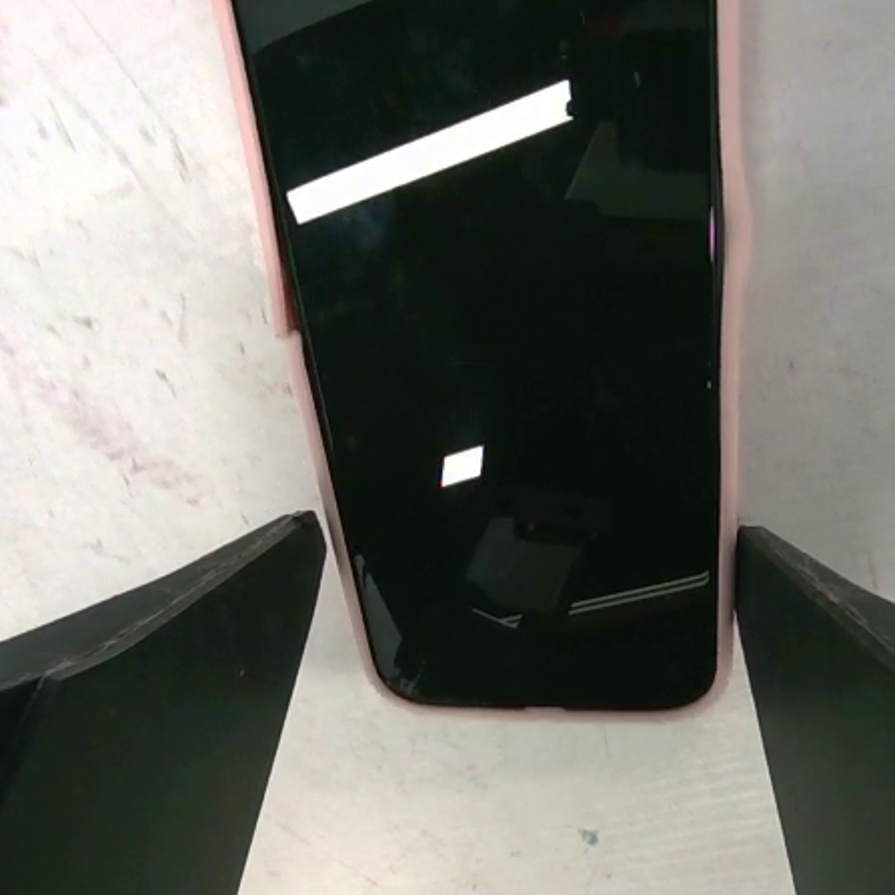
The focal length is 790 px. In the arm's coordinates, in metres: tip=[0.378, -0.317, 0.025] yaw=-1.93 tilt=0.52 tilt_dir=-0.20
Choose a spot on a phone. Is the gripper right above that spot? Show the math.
Phone: pixel (487, 139)
Where the gripper would land: (522, 540)
Gap right in the picture ≈ -0.004 m
Gap up in the picture ≈ 0.071 m
Picture right, in the arm's axes = (cos(yaw), sin(yaw)) = (cos(-1.93), sin(-1.93)) = (-0.352, -0.936)
Picture up, in the arm's axes = (-sin(yaw), cos(yaw)) = (0.936, -0.352)
Move = gap right × picture right + gap up × picture up = -0.004 × (-0.352, -0.936) + 0.071 × (0.936, -0.352) = (0.068, -0.021) m
Goal = tip + move = (0.378, -0.317) + (0.068, -0.021) = (0.446, -0.338) m
Distance to move = √(0.068² + (-0.021)²) = 0.071 m
Lined up (within 0.02 m)? 0.071 ≥ 0.02, so no
